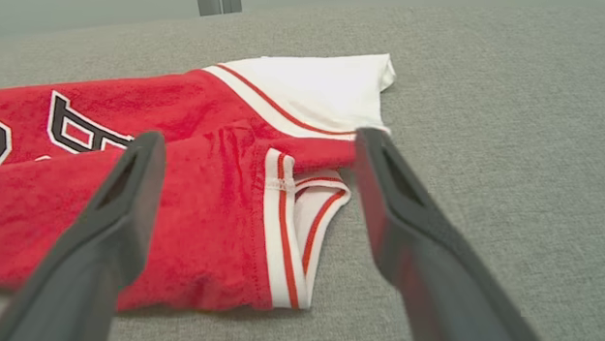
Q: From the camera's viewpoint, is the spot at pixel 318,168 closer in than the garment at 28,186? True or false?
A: False
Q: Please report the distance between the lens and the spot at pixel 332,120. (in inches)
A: Approx. 11.9 in
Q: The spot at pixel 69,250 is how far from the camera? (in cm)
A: Approx. 7.3 cm
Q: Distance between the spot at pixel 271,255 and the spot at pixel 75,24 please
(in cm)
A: Approx. 71.9 cm
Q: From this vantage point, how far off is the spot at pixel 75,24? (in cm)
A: Approx. 75.8 cm
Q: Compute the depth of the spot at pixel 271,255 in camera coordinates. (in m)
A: Approx. 0.217 m
